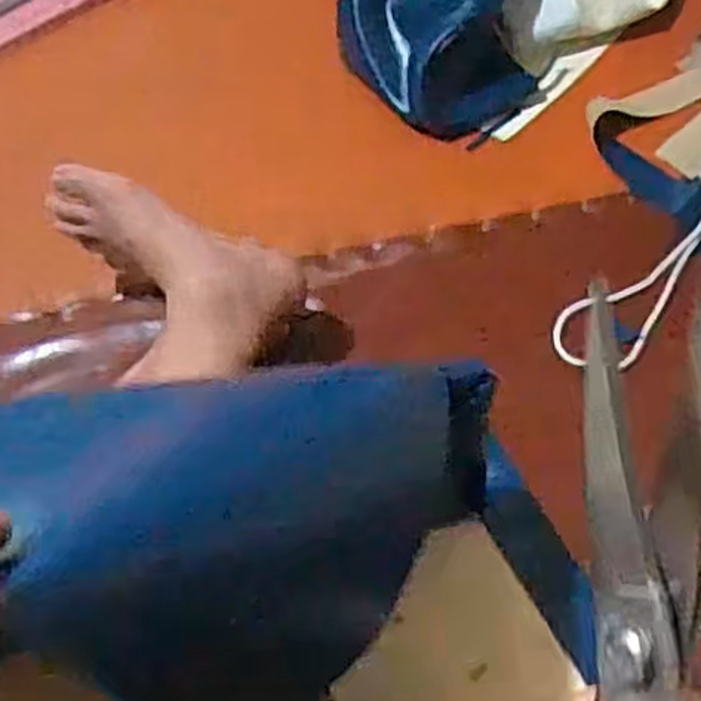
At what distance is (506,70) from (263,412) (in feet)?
2.418

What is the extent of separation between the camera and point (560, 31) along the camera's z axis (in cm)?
102.3

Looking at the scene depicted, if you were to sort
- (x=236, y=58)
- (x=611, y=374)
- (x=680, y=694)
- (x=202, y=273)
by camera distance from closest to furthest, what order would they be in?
(x=680, y=694), (x=611, y=374), (x=202, y=273), (x=236, y=58)

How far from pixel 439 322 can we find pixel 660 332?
0.203 meters

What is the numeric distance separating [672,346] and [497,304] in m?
0.164

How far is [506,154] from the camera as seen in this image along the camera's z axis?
38.93 inches

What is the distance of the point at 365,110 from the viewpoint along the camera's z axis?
40.22 inches

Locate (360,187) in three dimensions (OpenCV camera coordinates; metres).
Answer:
(0.012, -0.167, 0.976)

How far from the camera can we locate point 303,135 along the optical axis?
102.4 centimetres

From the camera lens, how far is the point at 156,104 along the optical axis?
1.074m

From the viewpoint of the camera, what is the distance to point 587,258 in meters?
0.910

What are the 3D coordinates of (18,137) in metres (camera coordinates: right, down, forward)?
(-0.348, -0.225, 1.043)

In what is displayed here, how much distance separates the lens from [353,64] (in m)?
1.042

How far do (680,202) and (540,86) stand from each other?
21.0cm

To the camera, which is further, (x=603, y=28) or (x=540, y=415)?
(x=603, y=28)

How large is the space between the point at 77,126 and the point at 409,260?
1.318ft

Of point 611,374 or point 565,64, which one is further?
point 565,64

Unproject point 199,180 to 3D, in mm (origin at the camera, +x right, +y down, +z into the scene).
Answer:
(-155, -177, 1007)

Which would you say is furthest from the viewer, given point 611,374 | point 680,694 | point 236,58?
point 236,58

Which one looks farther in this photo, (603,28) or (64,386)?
(603,28)

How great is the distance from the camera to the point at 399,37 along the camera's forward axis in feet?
3.258

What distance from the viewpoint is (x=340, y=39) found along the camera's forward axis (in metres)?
1.050

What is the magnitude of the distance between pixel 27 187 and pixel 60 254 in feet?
0.313
